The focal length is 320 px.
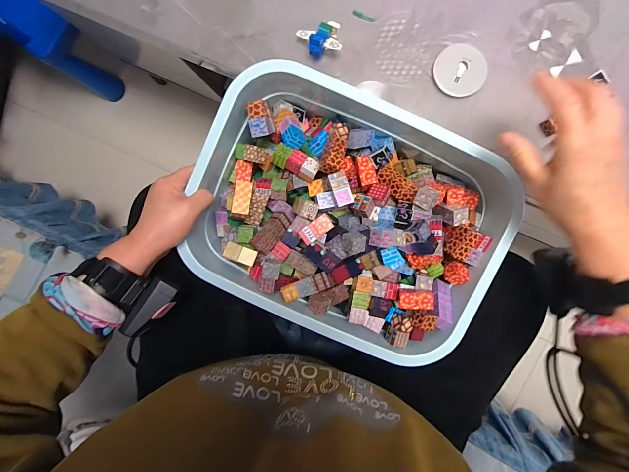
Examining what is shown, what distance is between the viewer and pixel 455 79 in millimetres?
415

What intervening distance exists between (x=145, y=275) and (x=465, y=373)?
1.405 ft

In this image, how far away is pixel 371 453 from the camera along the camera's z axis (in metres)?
0.259

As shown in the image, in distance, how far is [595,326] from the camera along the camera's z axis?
0.287m

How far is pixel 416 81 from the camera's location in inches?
16.64

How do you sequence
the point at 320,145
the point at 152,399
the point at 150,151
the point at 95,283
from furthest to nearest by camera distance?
1. the point at 150,151
2. the point at 320,145
3. the point at 95,283
4. the point at 152,399

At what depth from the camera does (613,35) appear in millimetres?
401

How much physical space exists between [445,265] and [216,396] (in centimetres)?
31.4

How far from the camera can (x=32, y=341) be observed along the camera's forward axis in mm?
288

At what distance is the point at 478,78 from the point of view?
413 mm

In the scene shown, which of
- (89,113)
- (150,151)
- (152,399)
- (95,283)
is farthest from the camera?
(150,151)

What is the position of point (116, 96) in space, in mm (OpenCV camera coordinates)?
(-545, -385, 886)

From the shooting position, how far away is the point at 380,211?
1.336 feet

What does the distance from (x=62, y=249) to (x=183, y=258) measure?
1.099ft

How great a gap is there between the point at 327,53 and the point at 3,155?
0.986 metres

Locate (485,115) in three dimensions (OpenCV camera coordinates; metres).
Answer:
(0.219, -0.154, 0.412)

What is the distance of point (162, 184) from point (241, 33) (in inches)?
9.30

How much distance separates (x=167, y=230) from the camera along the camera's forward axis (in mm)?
357

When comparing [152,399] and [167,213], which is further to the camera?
[167,213]

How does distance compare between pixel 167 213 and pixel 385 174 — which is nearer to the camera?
pixel 167 213

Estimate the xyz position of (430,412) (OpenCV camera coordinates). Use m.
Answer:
(0.161, 0.243, 0.446)

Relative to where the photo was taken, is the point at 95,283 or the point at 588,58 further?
the point at 588,58

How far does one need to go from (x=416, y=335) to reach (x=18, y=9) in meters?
0.986
